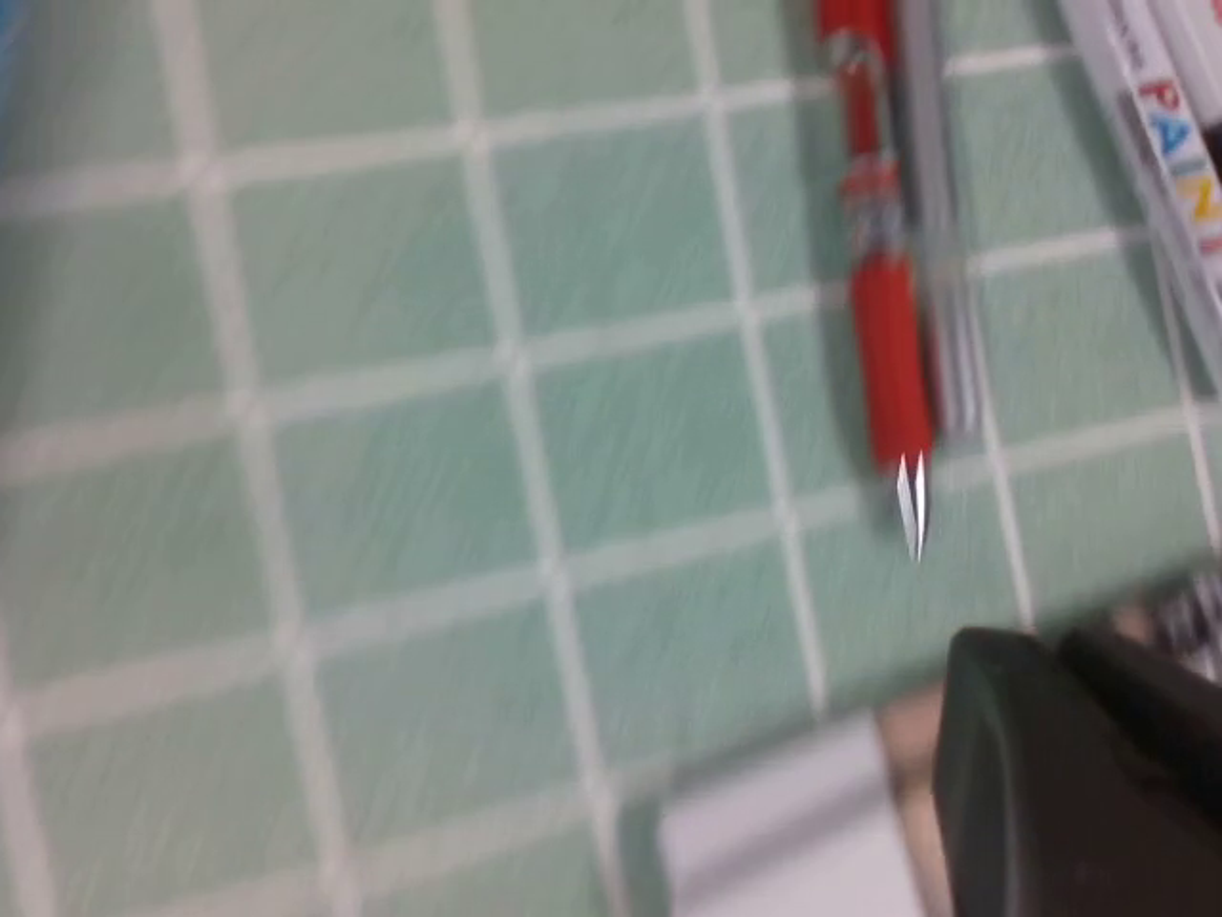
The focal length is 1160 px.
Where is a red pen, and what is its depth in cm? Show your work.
Location: (905, 396)
Edge pixels: (851, 282), (911, 274)
Apparent size = sqrt((911 - 851)**2 + (282 - 274)**2) = 61 px
Actual size ~ 1.3 cm
Distance from the camera = focal length * actual size / apparent size = 1160 * 1.3 / 61 = 24.7 cm
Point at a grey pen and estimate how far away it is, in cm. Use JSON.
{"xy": [923, 104], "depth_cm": 25.4}
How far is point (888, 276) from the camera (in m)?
0.249
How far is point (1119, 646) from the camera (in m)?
0.108
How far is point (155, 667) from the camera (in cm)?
21.7
